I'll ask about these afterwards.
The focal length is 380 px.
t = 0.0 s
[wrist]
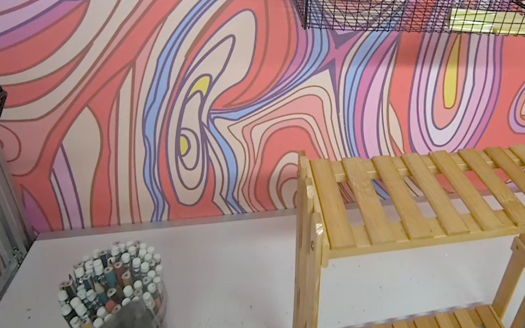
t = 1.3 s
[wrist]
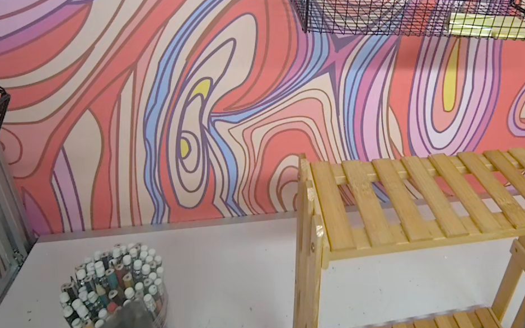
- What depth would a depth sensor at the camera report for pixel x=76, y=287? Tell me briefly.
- It's about 15.3 inches away.
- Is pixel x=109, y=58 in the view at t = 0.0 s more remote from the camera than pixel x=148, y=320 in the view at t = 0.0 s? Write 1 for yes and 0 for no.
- 1
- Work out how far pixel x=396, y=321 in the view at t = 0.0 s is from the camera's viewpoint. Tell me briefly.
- 21.2 inches, roughly.
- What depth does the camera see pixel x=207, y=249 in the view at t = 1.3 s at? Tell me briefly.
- About 26.2 inches.
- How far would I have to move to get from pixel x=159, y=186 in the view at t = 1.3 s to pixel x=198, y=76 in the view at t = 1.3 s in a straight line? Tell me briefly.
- Straight line: 8.0 inches.
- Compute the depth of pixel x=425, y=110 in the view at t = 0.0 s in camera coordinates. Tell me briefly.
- 26.0 inches or so.
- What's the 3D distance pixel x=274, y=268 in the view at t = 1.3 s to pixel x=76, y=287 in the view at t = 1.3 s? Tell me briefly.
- Estimated: 12.1 inches.
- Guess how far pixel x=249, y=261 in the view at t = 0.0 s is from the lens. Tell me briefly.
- The depth is 25.0 inches.
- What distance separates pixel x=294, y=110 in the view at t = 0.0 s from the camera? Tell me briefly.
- 25.2 inches.
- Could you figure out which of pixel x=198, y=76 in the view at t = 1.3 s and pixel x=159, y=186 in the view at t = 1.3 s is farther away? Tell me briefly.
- Pixel x=159, y=186 in the view at t = 1.3 s is further away.
